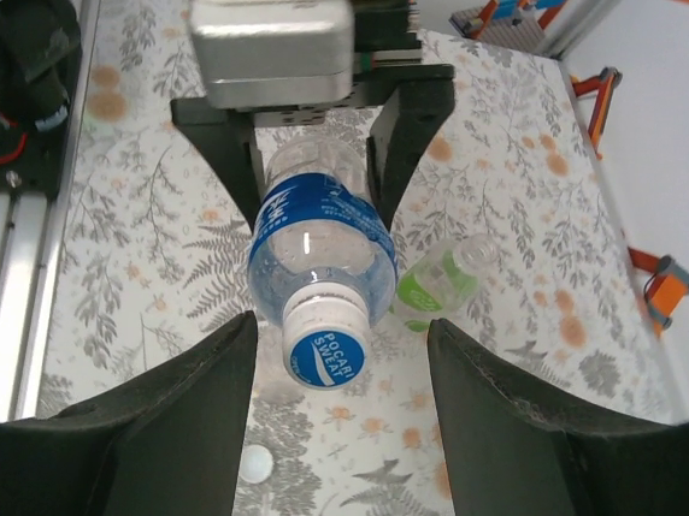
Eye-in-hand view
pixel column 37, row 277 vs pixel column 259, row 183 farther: pixel column 37, row 277
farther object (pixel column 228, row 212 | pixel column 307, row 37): pixel column 228, row 212
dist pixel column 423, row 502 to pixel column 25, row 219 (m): 0.46
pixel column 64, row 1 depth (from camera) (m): 0.39
